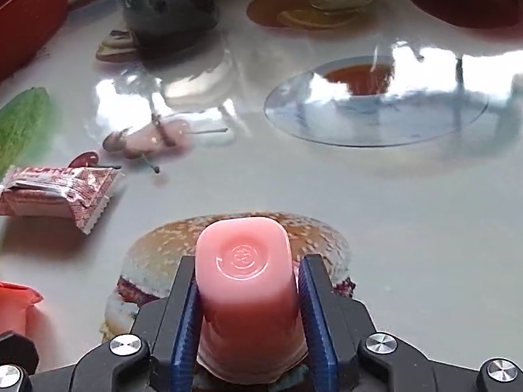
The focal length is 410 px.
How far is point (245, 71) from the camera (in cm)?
22.1
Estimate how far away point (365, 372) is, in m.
0.073
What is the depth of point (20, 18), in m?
0.289
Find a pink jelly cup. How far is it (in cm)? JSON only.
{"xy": [243, 259], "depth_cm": 9.8}
